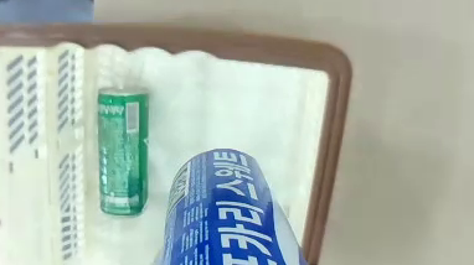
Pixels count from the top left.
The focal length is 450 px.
From the image, the width of the can located at (122, 105) is estimated at 5 cm.
